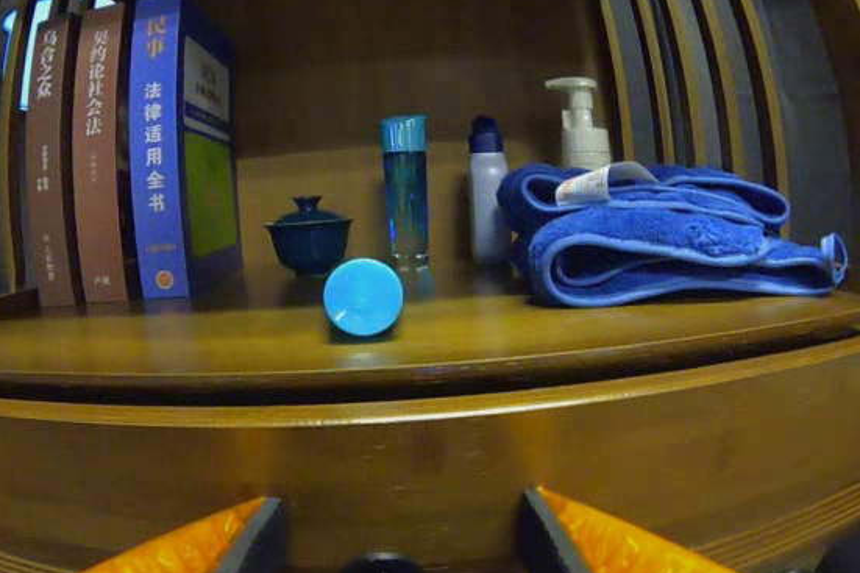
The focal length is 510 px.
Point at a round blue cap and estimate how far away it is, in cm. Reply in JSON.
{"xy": [361, 291], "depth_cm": 20.1}
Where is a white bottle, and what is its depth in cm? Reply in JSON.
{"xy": [582, 138], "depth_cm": 40.0}
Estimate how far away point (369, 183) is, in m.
0.489
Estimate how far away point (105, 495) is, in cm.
12.9
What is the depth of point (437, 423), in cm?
13.0
